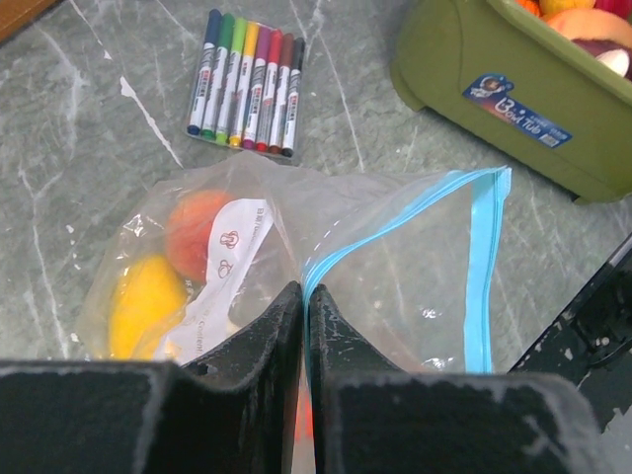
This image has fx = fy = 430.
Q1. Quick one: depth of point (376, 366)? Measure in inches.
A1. 3.2 in

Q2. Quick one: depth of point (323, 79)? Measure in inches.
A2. 17.9 in

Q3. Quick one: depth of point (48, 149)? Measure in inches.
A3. 13.4 in

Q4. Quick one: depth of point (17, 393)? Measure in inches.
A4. 1.3 in

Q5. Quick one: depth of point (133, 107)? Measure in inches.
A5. 14.7 in

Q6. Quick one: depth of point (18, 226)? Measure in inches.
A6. 12.4 in

